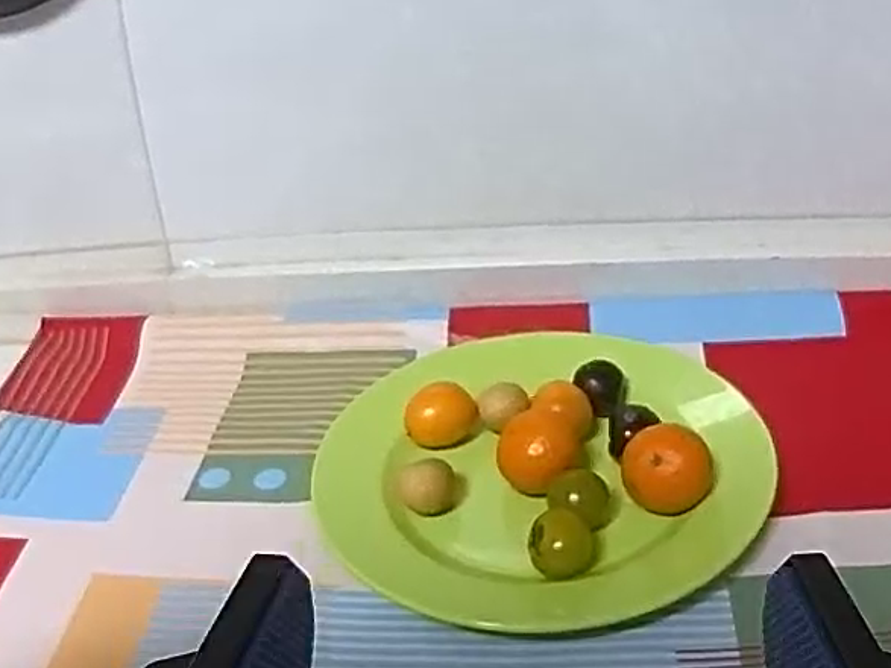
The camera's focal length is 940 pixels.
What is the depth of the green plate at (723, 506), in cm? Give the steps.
Actual size: about 21.6 cm
Edges: (310, 484), (777, 484)
Size in pixels = 777 - 310 = 467 px
Distance from the camera = focal length * actual size / size in pixels = 940 * 21.6 / 467 = 43.5 cm
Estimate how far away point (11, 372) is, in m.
0.533
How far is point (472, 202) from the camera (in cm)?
56.1
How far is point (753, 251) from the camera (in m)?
0.559
